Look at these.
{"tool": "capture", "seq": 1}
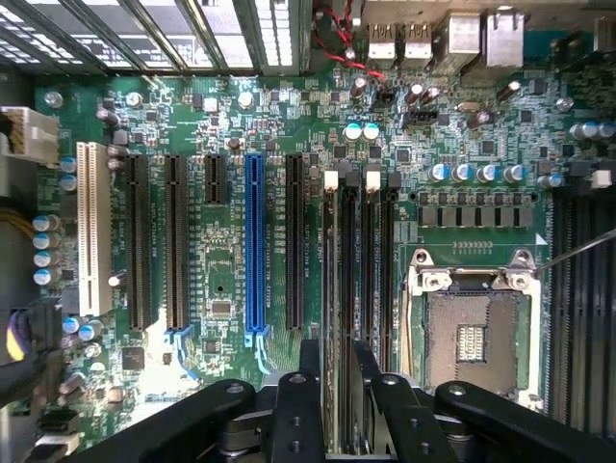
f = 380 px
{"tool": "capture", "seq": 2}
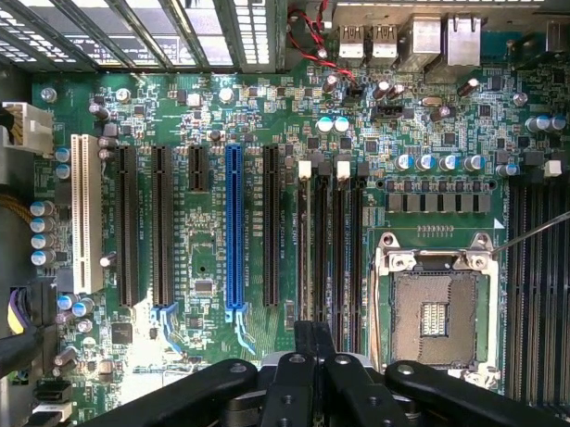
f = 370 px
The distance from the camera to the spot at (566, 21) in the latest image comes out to 18.9 centimeters.
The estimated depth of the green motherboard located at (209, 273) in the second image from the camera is 21.1 centimeters.
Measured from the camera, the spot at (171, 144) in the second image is 20.9 centimeters away.
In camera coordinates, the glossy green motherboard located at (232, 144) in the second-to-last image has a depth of 19.8 centimeters.
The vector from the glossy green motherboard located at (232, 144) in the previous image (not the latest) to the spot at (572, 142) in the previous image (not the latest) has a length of 18.4 centimeters.
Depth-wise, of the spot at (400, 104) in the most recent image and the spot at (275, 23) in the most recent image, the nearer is the spot at (275, 23) in the most recent image.
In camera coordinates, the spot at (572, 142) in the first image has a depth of 20.3 centimeters.
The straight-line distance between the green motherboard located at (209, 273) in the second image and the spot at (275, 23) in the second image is 13.4 centimeters.
